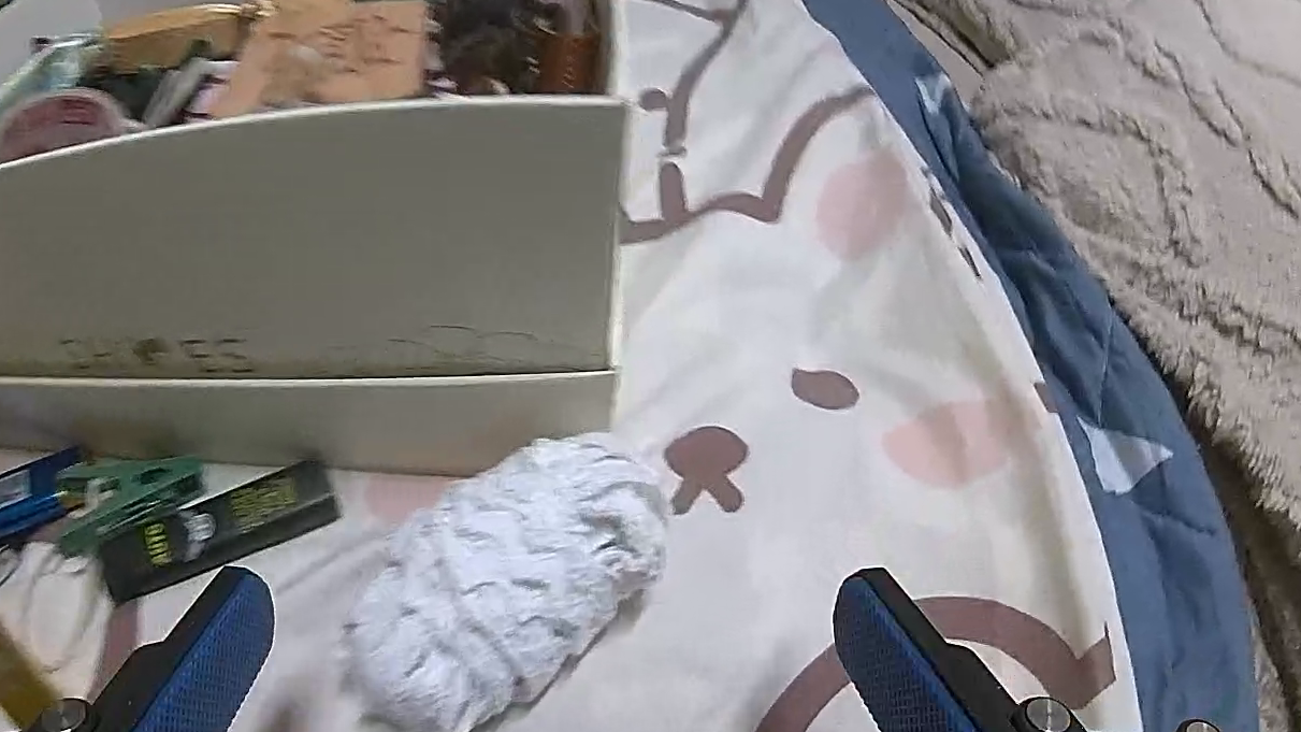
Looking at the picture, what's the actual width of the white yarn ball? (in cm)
4.5 centimeters
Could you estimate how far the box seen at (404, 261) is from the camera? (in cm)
13.0 centimeters
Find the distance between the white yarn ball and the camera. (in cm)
12.8 centimeters
